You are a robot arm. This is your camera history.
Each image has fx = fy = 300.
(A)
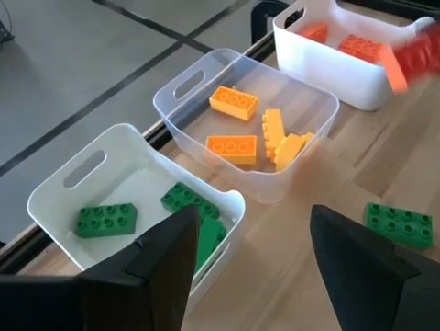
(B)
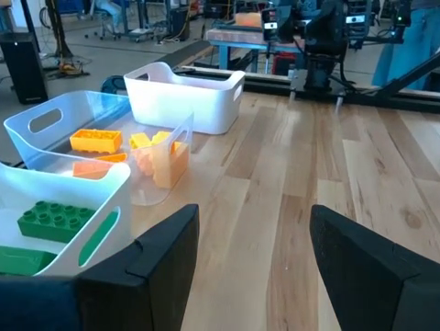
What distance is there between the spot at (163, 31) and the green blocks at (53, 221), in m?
approx. 5.763 m

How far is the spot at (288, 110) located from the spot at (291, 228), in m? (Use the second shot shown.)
approx. 0.363 m

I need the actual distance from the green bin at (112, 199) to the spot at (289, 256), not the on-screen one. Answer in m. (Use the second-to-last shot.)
approx. 0.233 m

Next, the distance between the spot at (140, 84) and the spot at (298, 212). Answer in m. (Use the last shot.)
approx. 0.335 m

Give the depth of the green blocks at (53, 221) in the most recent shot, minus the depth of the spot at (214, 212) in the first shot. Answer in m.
-0.048 m

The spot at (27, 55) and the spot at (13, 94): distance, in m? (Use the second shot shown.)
approx. 0.534 m

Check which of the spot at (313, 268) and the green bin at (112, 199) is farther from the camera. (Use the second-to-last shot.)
the green bin at (112, 199)

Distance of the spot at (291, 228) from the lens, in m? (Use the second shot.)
approx. 0.324 m

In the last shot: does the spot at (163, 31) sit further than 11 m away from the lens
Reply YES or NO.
NO

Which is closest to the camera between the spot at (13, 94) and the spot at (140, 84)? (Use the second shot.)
the spot at (140, 84)

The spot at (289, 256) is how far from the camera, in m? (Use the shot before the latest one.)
approx. 0.320 m

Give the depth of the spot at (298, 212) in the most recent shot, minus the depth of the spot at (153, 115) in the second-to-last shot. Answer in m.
-1.397 m

